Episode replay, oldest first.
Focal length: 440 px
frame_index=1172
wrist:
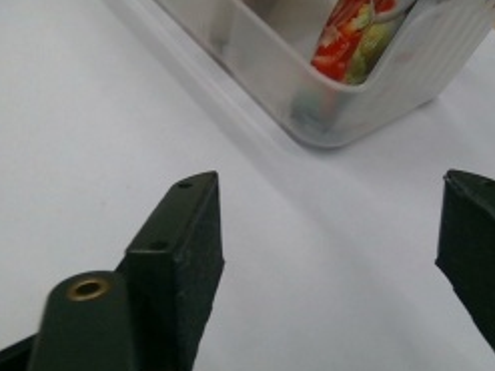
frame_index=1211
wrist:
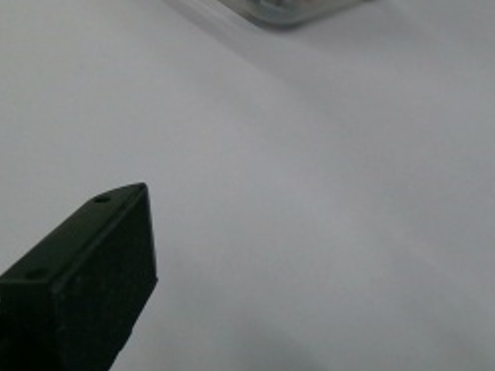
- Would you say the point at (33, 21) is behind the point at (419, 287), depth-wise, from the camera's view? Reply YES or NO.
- YES
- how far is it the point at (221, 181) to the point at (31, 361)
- about 11.8 cm
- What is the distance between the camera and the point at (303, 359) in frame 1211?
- about 13.6 cm
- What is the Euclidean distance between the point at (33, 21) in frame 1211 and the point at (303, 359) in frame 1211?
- about 21.5 cm
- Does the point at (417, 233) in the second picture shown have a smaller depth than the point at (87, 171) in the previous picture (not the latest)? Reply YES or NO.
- YES
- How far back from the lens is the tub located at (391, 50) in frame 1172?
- about 17.5 cm
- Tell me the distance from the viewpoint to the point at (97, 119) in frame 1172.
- about 22.5 cm
